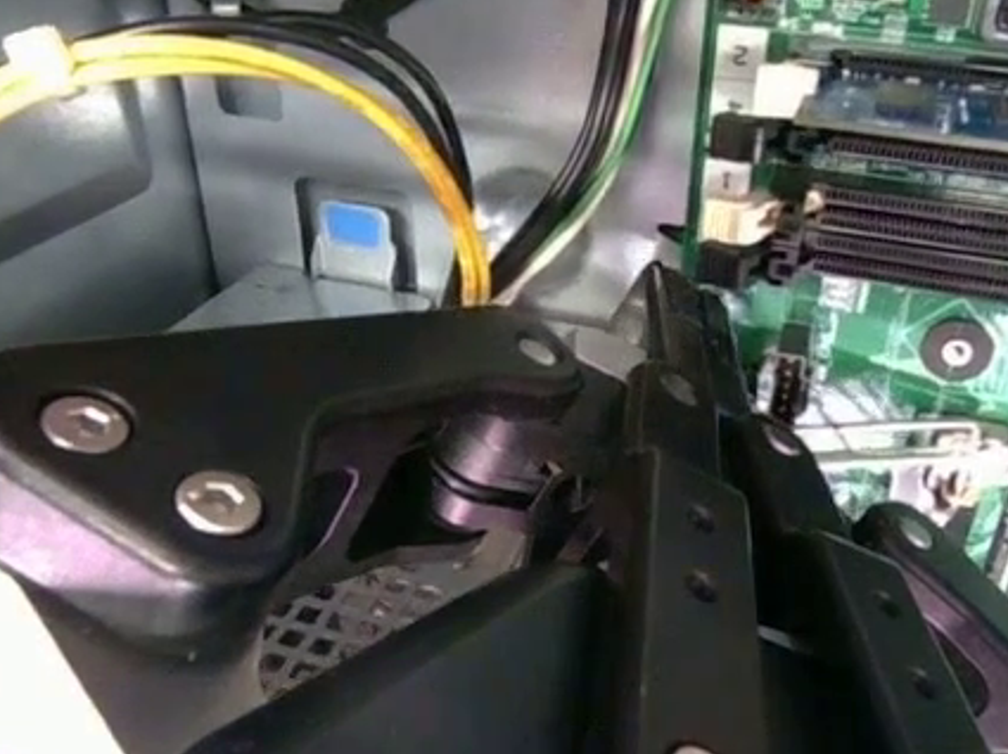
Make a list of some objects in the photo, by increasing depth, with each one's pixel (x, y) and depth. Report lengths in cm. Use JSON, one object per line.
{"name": "white plastic connector", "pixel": [43, 55], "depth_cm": 9.7}
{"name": "black cable", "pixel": [354, 36], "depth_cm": 11.3}
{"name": "black cable", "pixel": [439, 129], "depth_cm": 12.9}
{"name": "white plastic connector", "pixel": [781, 91], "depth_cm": 12.9}
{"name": "white plastic connector", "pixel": [745, 221], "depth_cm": 14.1}

